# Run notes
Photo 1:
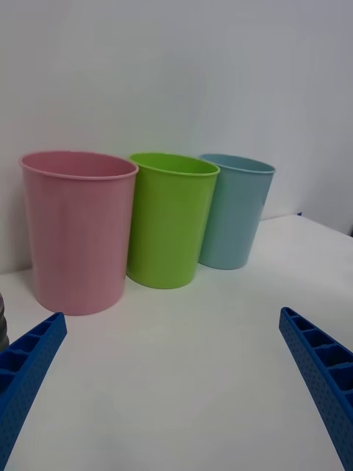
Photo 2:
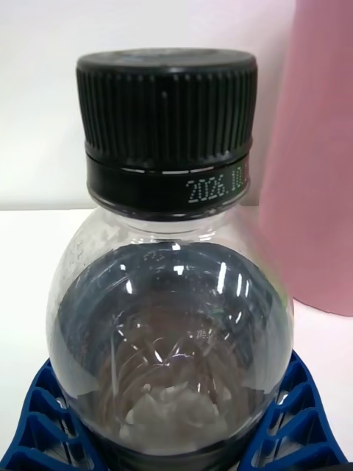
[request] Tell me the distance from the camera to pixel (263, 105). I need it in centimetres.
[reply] The image puts pixel (263, 105) at a depth of 29.3 cm.
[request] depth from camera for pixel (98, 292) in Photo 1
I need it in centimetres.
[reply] From the lens, pixel (98, 292) in Photo 1 is about 44.1 cm away.
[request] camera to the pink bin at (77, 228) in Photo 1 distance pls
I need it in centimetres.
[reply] The pink bin at (77, 228) in Photo 1 appears at a camera distance of 38.1 cm.
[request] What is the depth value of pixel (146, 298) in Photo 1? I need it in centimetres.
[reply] The range from the camera to pixel (146, 298) in Photo 1 is 51.0 cm.
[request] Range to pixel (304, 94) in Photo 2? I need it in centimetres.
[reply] The depth of pixel (304, 94) in Photo 2 is 17.7 cm.
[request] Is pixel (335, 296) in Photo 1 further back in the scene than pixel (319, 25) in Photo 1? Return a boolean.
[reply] false
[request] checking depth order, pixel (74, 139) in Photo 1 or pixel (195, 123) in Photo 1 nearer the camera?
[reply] Between pixel (74, 139) in Photo 1 and pixel (195, 123) in Photo 1, the one that comes first in depth is pixel (74, 139) in Photo 1.
